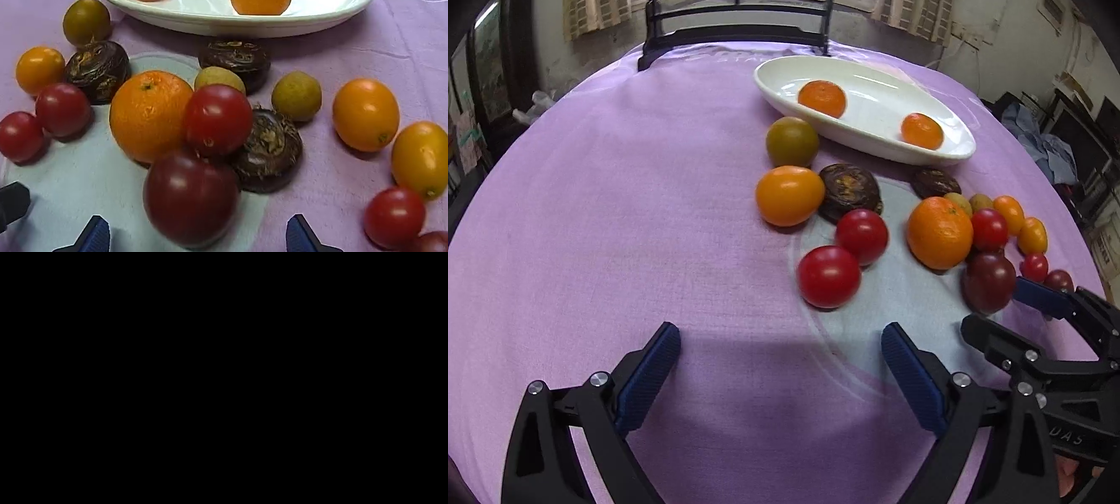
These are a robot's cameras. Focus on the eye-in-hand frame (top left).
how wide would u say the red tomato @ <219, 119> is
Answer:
2.7 cm
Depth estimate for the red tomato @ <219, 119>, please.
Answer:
Depth: 11.2 cm.
